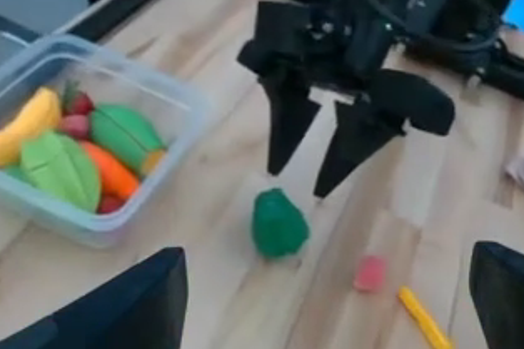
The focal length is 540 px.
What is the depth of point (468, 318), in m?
0.477
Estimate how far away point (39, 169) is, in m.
0.396
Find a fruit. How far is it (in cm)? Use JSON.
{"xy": [59, 167], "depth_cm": 39.9}
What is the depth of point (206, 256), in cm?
45.8
